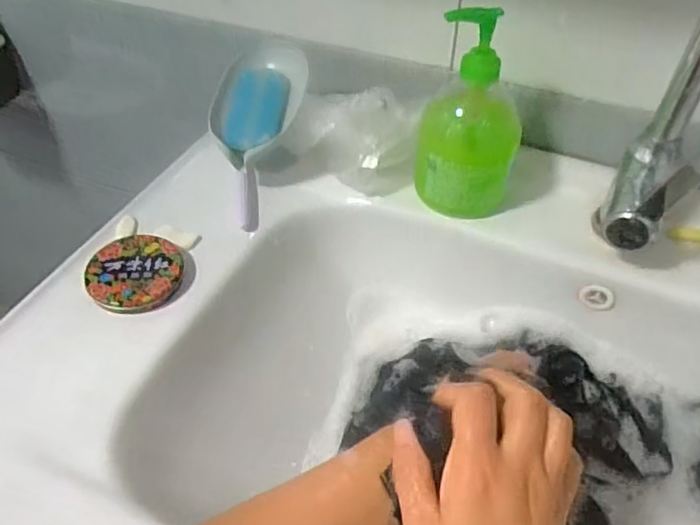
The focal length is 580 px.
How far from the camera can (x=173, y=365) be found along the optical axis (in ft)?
1.356

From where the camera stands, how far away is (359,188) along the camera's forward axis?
20.50 inches

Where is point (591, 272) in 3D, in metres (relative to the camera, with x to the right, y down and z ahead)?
(0.204, 0.009, 0.491)

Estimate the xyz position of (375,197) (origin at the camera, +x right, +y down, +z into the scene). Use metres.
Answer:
(0.023, -0.059, 0.526)

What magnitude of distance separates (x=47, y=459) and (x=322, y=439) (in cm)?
20.1

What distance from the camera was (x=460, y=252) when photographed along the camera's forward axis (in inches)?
20.95

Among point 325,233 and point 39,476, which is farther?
point 325,233

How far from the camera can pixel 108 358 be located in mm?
419

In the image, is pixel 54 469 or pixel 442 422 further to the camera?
pixel 54 469

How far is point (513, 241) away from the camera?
0.517 meters

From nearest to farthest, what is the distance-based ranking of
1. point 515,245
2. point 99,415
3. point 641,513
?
point 99,415 → point 641,513 → point 515,245

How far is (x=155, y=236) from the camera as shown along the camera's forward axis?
18.46 inches

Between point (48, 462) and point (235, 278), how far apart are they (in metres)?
0.184

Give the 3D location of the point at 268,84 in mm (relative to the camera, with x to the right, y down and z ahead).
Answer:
(-73, -159, 519)

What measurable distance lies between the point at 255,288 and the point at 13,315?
181 mm

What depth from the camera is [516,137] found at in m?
0.469

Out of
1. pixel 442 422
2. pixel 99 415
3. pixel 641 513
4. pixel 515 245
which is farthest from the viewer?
pixel 515 245

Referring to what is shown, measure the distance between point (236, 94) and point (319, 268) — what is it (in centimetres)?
17.3

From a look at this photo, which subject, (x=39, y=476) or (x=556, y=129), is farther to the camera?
(x=556, y=129)

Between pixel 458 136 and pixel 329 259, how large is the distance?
0.526 ft

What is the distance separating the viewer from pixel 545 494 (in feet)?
0.965

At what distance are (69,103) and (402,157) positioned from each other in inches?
21.17

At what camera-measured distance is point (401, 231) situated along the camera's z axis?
1.756 ft
